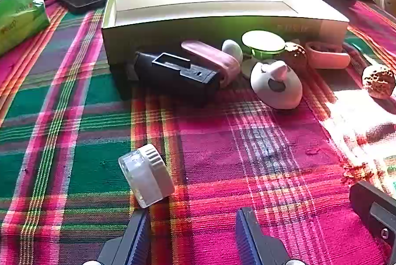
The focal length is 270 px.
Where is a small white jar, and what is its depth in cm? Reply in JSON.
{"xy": [147, 176], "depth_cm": 11.8}
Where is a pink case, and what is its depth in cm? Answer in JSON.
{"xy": [214, 59], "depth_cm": 18.5}
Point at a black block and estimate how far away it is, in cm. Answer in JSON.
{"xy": [179, 77], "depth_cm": 17.7}
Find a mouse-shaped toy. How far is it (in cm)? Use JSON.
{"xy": [275, 86], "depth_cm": 17.2}
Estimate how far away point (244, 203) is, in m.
0.133
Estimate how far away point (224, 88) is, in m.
0.196
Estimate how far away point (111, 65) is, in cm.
22.0
